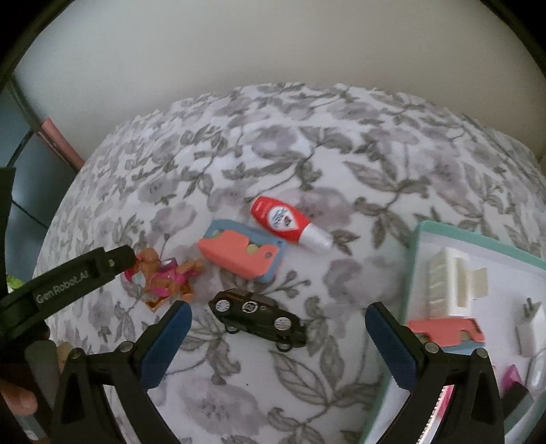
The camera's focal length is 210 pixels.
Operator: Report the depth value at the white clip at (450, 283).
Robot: The depth is 10.6 cm.
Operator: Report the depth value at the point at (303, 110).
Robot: The depth is 26.7 cm.
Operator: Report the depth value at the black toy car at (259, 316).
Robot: The depth is 13.2 cm.
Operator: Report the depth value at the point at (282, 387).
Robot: The depth is 13.2 cm.
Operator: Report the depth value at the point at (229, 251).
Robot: The depth is 16.8 cm.
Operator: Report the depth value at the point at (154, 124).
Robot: The depth is 38.5 cm.
